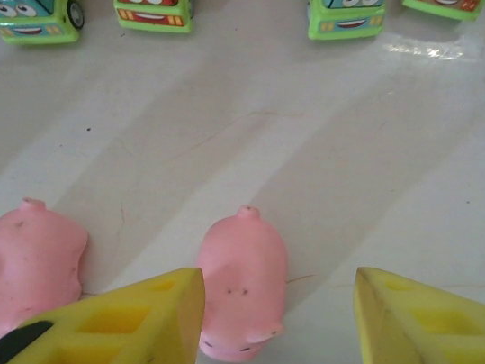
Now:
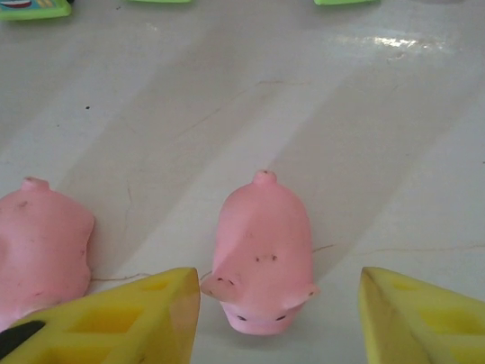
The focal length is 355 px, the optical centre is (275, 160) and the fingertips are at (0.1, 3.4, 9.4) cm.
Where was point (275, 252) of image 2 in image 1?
[247, 286]
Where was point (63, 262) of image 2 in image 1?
[54, 279]
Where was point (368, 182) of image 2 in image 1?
[350, 215]
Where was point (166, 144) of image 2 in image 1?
[159, 168]
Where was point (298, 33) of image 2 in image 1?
[291, 66]
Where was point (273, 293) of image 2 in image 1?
[239, 325]
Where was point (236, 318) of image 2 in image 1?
[204, 343]
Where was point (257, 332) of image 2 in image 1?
[223, 359]
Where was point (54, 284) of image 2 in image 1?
[44, 299]
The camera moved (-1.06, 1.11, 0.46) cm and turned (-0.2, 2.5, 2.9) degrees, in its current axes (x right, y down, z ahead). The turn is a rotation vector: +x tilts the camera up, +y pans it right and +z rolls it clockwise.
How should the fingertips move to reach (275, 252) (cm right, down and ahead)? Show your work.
In image 1: (247, 286)
Lens distortion: small
Without the rotation = (247, 286) rotated by (0.2, -2.5, -2.9) degrees = (238, 287)
Shift in x = 238 - 275 = -37 px
Pixels from centre = 238 - 275 = -37 px
Depth = (focal length * move right - pixels from centre * move ahead) / shift = (355 * (-1.06) - (-37) * 0.46) / (-37) = (-376.3 - (-17.02)) / (-37) = -359.28 / (-37) = 9.7 cm
Right of the camera = (x - centre x) * depth / focal length = (275 - 275) * 9.7 / 355 = 0.0 cm
Down from the camera = (y - centre y) * depth / focal length = (252 - 160) * 9.7 / 355 = 2.5 cm
From the fingertips = (right, down, depth) - fingertips = (0.0, 2.5, 9.7) - (0.1, 3.4, 9.4) = (-0.1, -0.9, 0.3) cm
Would the fingertips close on that exact spot? maybe
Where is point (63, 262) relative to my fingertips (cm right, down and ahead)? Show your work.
In image 1: (54, 279)
Lens distortion: small
Without the rotation = (54, 279) rotated by (0.2, -2.5, -2.9) degrees = (39, 293)
Shift in y = 293 - 262 = 31 px
Pixels from centre = 293 - 160 = 133 px
Depth = (focal length * move down - pixels from centre * move ahead) / shift = (355 * 1.11 - 133 * 0.46) / 31 = (394.05 - 61.18) / 31 = 332.87 / 31 = 10.7 cm
Right of the camera = (x - centre x) * depth / focal length = (63 - 275) * 10.7 / 355 = -6.4 cm
Down from the camera = (y - centre y) * depth / focal length = (262 - 160) * 10.7 / 355 = 3.1 cm
From the fingertips = (right, down, depth) - fingertips = (-6.4, 3.1, 10.7) - (0.1, 3.4, 9.4) = (-6.5, -0.3, 1.3) cm
Would the fingertips close on that exact spot? no
